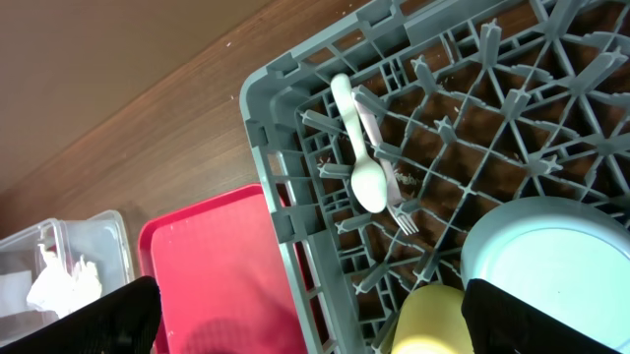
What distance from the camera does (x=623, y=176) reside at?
0.250 m

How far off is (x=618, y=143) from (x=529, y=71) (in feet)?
0.286

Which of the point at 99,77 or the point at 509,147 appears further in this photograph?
the point at 99,77

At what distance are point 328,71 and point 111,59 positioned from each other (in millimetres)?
327

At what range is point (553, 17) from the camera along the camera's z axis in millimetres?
263

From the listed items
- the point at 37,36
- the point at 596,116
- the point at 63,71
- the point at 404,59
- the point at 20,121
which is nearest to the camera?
the point at 596,116

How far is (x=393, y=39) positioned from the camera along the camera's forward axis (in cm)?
31.0

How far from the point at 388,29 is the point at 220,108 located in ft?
0.887

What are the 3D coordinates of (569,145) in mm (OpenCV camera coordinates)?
(216, -26, 265)

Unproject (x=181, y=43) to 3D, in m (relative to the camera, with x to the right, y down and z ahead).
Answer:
(-0.188, -0.191, 0.458)

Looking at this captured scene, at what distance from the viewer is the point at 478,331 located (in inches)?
3.42

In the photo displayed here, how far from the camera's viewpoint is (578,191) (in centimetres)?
26.2

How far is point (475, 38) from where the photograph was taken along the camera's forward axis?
0.298 metres

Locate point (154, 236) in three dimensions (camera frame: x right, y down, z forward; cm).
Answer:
(-25.8, 9.9, 52.0)

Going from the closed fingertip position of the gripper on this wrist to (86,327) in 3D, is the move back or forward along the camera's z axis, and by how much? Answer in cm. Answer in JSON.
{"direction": "back", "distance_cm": 3.0}

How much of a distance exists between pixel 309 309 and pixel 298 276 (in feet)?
0.100

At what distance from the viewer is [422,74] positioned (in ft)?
0.931

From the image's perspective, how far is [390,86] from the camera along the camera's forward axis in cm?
33.4

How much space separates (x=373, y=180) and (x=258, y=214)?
0.616 ft

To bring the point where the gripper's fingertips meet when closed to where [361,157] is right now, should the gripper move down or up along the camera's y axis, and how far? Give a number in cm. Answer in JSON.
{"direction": "up", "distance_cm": 5.2}

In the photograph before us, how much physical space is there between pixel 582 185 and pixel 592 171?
13 millimetres

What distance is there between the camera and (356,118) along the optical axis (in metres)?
0.326

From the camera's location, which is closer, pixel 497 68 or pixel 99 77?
pixel 497 68

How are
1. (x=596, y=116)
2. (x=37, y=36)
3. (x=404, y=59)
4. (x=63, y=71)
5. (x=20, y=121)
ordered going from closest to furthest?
(x=596, y=116)
(x=404, y=59)
(x=37, y=36)
(x=63, y=71)
(x=20, y=121)

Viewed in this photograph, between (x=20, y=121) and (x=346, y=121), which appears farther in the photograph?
(x=20, y=121)

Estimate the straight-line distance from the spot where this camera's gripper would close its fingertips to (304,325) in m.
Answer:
0.211

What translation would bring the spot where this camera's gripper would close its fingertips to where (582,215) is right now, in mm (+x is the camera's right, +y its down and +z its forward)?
(170, -10, 104)
